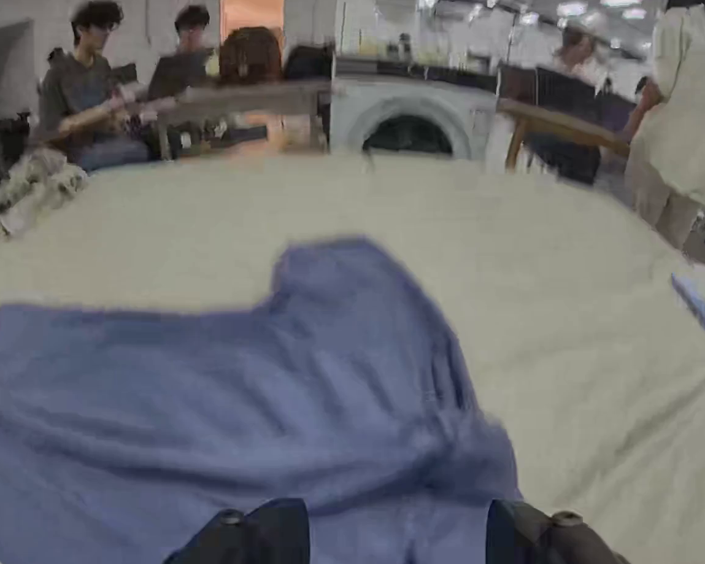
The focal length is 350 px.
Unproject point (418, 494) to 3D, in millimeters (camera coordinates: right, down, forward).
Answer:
(40, 136, 192)

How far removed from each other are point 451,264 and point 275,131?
180.3cm

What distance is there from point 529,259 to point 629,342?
181 millimetres

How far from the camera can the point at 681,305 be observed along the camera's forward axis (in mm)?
400

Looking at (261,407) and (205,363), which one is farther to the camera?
(205,363)

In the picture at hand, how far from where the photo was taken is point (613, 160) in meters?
1.65

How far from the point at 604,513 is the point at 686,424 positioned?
0.17 metres

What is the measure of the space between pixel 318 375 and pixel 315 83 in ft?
4.15

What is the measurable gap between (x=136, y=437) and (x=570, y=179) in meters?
2.22

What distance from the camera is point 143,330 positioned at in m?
0.32

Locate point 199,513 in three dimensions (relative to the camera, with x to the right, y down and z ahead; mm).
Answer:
(-105, 143, 179)

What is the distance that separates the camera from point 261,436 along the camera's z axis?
0.762ft

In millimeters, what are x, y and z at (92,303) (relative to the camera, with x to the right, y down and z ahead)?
(-330, 10, 369)

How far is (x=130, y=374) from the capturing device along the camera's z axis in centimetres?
27.5

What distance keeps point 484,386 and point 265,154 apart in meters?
0.85

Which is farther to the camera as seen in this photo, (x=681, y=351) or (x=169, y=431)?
(x=681, y=351)

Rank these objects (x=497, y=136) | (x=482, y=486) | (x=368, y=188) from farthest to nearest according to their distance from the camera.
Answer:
(x=497, y=136) > (x=368, y=188) > (x=482, y=486)

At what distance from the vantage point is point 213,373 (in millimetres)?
278

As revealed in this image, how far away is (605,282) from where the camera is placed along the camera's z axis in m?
0.42

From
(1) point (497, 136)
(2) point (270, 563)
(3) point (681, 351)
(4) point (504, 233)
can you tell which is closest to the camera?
(2) point (270, 563)

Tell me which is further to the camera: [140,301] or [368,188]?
[368,188]

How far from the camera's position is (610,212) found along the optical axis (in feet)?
2.34

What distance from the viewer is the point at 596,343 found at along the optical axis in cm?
31.5
